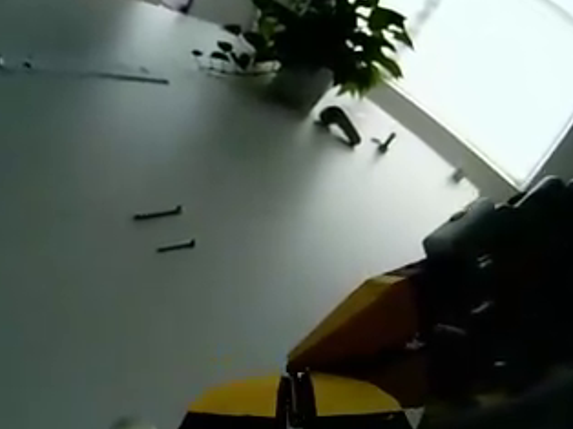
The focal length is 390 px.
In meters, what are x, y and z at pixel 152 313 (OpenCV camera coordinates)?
(-0.092, 0.068, 0.249)

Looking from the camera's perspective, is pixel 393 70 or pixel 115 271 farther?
pixel 393 70

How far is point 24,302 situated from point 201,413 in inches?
6.89

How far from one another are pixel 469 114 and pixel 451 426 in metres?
2.406

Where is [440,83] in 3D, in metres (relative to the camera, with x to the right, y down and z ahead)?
(1.025, -0.870, 2.325)

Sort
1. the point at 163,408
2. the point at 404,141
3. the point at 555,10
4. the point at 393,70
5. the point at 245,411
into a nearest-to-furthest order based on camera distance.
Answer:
the point at 245,411
the point at 163,408
the point at 393,70
the point at 404,141
the point at 555,10

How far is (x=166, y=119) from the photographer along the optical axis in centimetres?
49.0

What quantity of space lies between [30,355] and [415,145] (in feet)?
5.487

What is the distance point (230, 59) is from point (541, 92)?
219.2 cm

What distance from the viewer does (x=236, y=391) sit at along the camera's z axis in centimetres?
10.1

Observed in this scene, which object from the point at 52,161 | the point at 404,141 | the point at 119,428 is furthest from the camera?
the point at 404,141

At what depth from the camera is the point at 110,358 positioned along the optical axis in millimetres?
203

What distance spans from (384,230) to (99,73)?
50.0 cm

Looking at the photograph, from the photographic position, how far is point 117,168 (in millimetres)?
349

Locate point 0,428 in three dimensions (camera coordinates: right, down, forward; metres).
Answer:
(-0.140, 0.106, 0.129)

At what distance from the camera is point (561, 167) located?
6.462ft

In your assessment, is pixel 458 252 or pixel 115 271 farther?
pixel 115 271

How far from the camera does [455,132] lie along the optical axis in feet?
7.652

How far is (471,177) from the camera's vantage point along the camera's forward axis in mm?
2314

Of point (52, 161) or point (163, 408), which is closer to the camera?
point (163, 408)

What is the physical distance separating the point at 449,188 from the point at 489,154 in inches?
47.47

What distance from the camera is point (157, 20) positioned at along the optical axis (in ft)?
3.039

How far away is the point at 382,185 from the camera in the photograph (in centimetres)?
82.5
